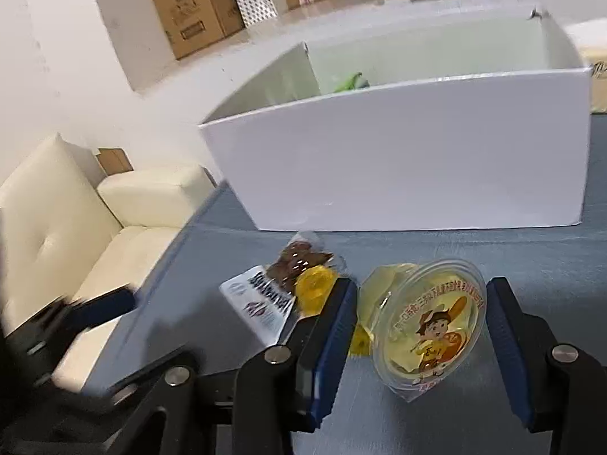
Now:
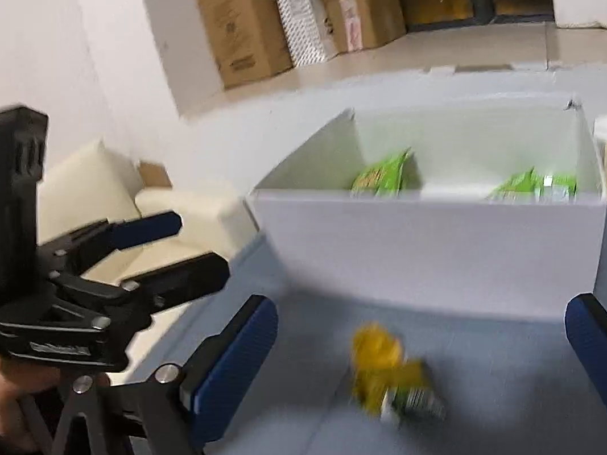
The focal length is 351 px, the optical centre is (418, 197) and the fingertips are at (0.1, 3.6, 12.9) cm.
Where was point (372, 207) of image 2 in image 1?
[332, 103]
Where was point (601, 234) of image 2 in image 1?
[587, 120]
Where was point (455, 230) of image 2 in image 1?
[425, 118]
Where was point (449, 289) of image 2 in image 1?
[425, 197]
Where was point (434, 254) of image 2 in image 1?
[404, 153]
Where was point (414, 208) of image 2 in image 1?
[377, 96]
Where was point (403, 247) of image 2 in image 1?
[369, 150]
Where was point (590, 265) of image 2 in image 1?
[580, 154]
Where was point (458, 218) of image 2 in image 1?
[427, 101]
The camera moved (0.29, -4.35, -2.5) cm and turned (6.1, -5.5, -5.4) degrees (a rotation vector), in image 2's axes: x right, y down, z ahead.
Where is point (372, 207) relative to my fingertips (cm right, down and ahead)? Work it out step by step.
In image 1: (332, 103)
Lens distortion: small
With the camera's turn undone = (332, 103) rotated by (-6.1, 5.5, 5.4) degrees = (376, 138)
Parallax in y = 138 - 207 = -69 px
Pixels from centre = 138 - 197 = -59 px
Depth = (focal length * move down - pixels from centre * move ahead) / parallax = (351 * (-4.35) - (-59) * (-2.5)) / (-69) = (-1526.85 - 147.5) / (-69) = -1674.35 / (-69) = 24.3 cm
Right of the camera = (x - centre x) * depth / focal length = (372 - 418) * 24.3 / 351 = -3.2 cm
Down from the camera = (y - centre y) * depth / focal length = (207 - 197) * 24.3 / 351 = 0.7 cm
Offset = (right, down, depth) - fingertips = (-3.2, 0.7, 24.3) - (0.1, 3.6, 12.9) = (-3.3, -2.9, 11.4) cm
Between the fingers? no
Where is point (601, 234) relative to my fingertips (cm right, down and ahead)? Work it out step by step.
In image 1: (587, 120)
Lens distortion: too large to triangulate
Depth ≈ 19.4 cm
Right of the camera ≈ 11.3 cm
Down from the camera ≈ 2.2 cm
Offset = (right, down, depth) - fingertips = (11.3, 2.2, 19.4) - (0.1, 3.6, 12.9) = (11.2, -1.4, 6.5) cm
Between the fingers? no
